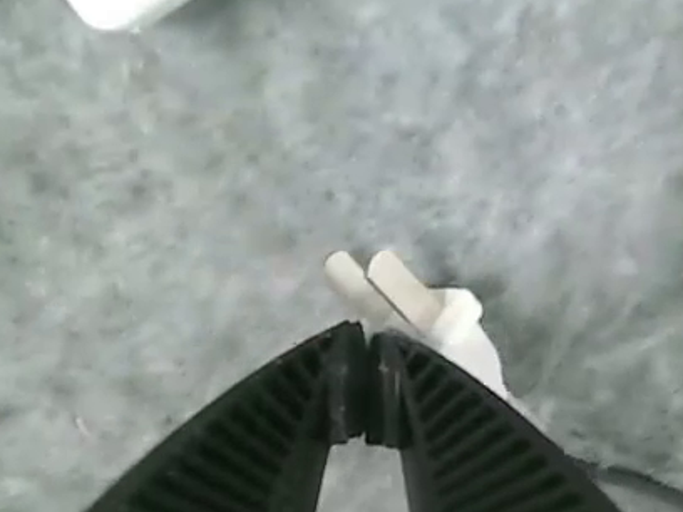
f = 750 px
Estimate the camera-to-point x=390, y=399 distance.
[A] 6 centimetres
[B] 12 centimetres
[B] 12 centimetres
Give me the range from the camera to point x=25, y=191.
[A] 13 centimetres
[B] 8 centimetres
[A] 13 centimetres
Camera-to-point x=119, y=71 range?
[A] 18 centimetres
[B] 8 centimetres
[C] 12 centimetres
[C] 12 centimetres
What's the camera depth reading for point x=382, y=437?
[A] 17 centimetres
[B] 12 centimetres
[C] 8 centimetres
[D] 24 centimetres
[B] 12 centimetres
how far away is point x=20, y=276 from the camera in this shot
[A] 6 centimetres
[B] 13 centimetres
[B] 13 centimetres
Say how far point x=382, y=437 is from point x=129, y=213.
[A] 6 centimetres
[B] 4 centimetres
[A] 6 centimetres
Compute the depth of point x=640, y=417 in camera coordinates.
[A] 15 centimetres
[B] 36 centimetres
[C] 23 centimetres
[A] 15 centimetres
